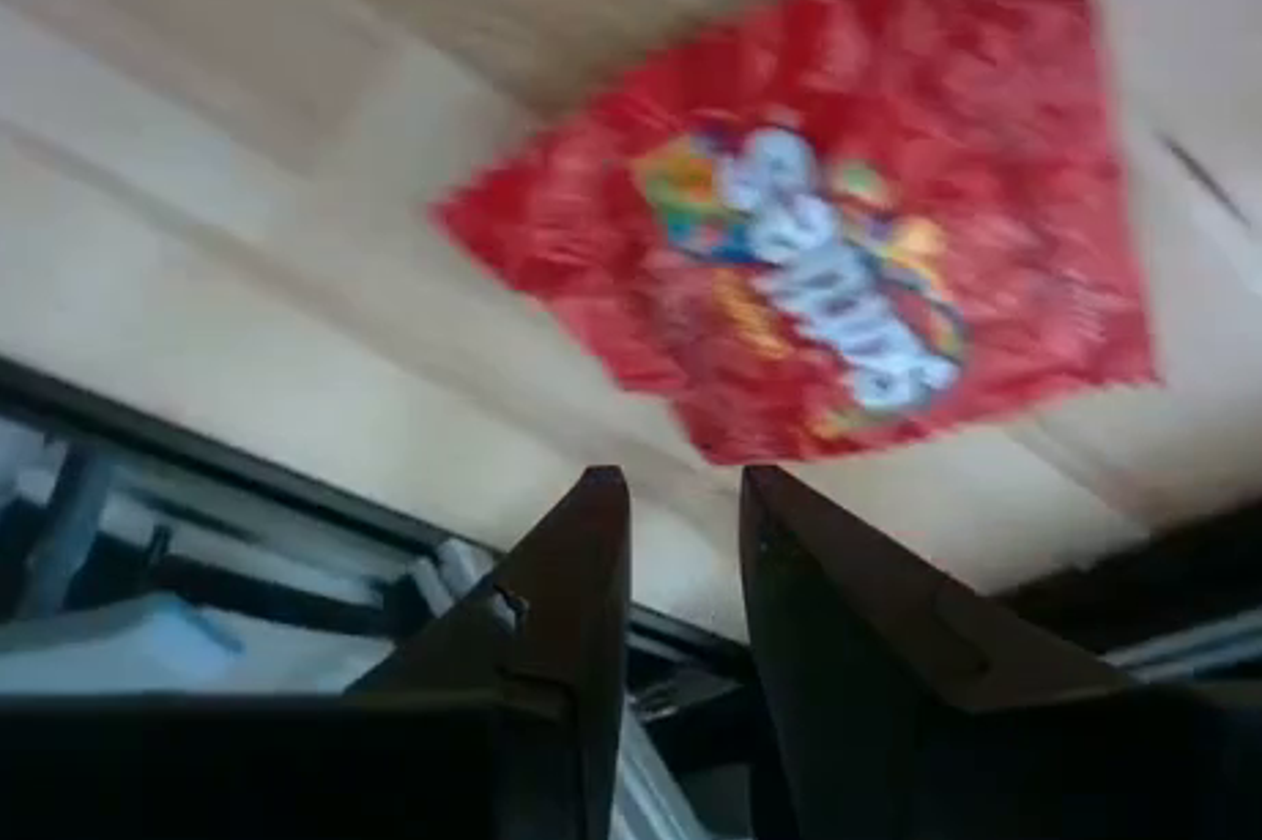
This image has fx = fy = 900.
<question>With the gripper opened to 10 cm, will the red candy fit between the fingers? Reply YES or NO.</question>
<answer>YES</answer>
